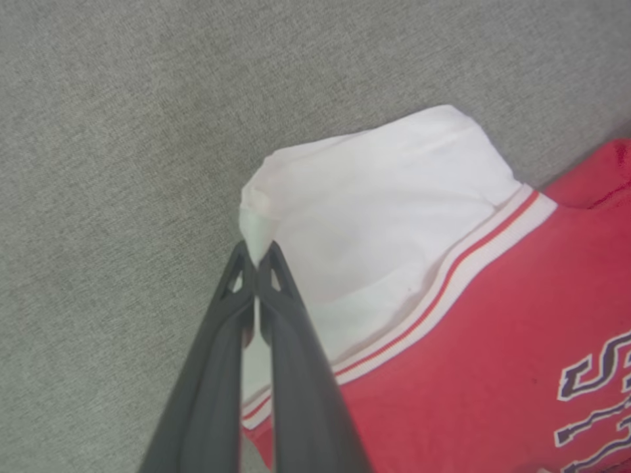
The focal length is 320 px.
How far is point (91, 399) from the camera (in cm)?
15.1
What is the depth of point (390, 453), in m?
0.153
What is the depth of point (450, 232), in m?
0.147
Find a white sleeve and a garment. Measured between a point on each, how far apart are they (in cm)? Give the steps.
White sleeve: pixel (376, 217), depth ≈ 14.3 cm
Garment: pixel (474, 342), depth ≈ 15.5 cm
Gap in the image plane ≈ 8.1 cm
Depth gap = 15.5 − 14.3 = 1.2 cm
Straight-line distance = √(gap in the image plane² + depth gap²) = √(8.1² + 1.2²) = 8.2 cm
